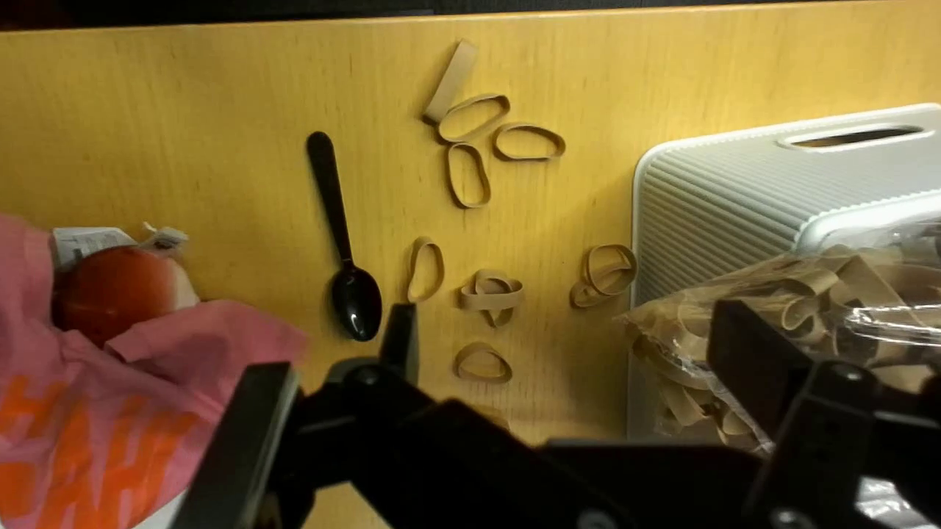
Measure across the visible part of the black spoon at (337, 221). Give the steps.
Physical size ≈ 15.5 cm
Endpoints: (315, 132), (367, 340)
Apparent size = √((367 - 315)² + (340 - 132)²) = 214 px
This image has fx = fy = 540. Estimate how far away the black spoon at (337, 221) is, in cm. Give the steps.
Distance from the camera = focal length × physical size / apparent size = 540 × 15.5 / 214 = 39.1 cm
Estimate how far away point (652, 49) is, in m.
0.385
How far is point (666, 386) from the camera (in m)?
0.300
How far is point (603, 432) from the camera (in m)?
0.517
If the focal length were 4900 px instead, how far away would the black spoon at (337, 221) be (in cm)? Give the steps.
Distance from the camera = focal length × physical size / apparent size = 4900 × 15.5 / 214 = 354.9 cm
